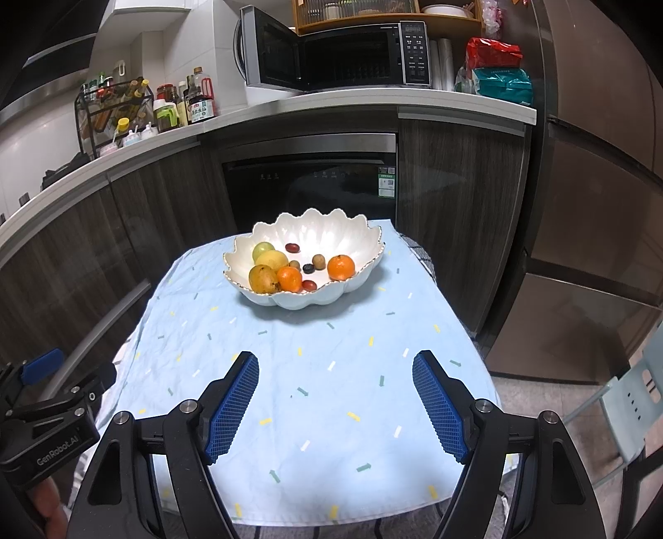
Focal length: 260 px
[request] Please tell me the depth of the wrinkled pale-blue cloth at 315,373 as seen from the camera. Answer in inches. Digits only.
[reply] 12
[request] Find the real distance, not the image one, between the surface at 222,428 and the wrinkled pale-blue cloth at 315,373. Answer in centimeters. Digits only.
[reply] 24
